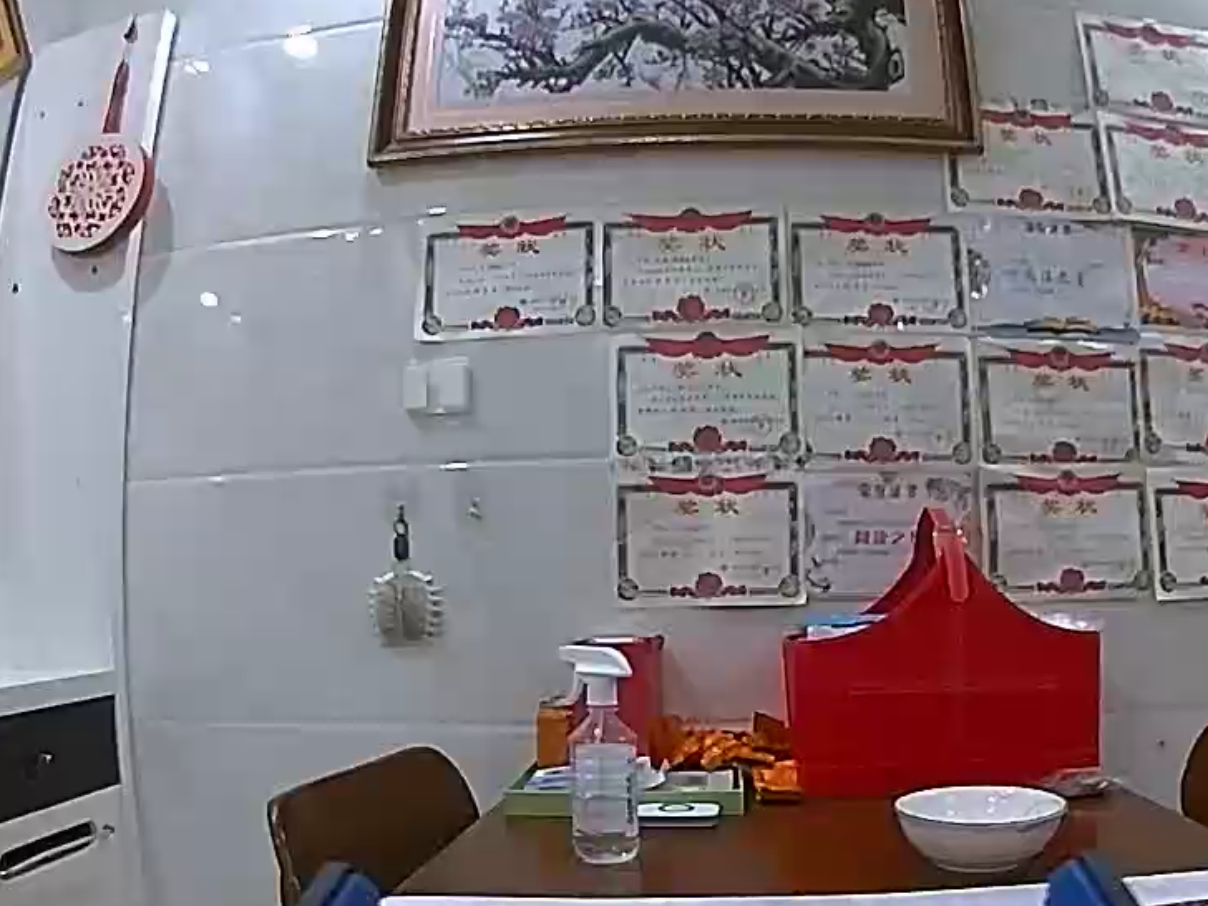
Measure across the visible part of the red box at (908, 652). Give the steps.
True size ~ 41.2 cm
Opposite edges: (783, 664), (1097, 634)
Apparent size = sqrt((1097 - 783)**2 + (664 - 634)**2) = 315 px
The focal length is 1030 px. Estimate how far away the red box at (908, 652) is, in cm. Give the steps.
Depth = focal length * true size / apparent size = 1030 * 41.2 / 315 = 134.7 cm
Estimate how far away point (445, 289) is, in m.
1.476
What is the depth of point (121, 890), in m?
1.418
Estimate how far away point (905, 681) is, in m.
1.272
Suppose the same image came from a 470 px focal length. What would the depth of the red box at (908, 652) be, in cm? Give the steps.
Depth = focal length * true size / apparent size = 470 * 41.2 / 315 = 61.5 cm
